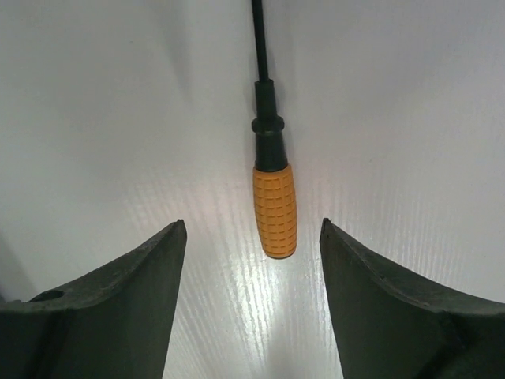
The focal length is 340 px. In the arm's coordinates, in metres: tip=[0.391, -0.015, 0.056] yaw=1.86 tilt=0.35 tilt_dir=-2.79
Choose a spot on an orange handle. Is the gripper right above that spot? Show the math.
Orange handle: pixel (273, 183)
Going straight down, the gripper lands at: (254, 194)
Error right in the image ≈ 0.010 m
Error up in the image ≈ 0.008 m
Image right, in the arm's axes = (cos(yaw), sin(yaw)) = (cos(1.86), sin(1.86)) = (-0.285, 0.958)
Image up, in the arm's axes = (-sin(yaw), cos(yaw)) = (-0.958, -0.285)
Move = error right × image right + error up × image up = 0.010 × (-0.285, 0.958) + 0.008 × (-0.958, -0.285) = (-0.011, 0.007) m
Goal = tip + move = (0.391, -0.015) + (-0.011, 0.007) = (0.380, -0.008) m
Distance to move = √((-0.011)² + 0.007²) = 0.013 m
Lined up (within 0.02 m)? 0.013 < 0.02, so yes
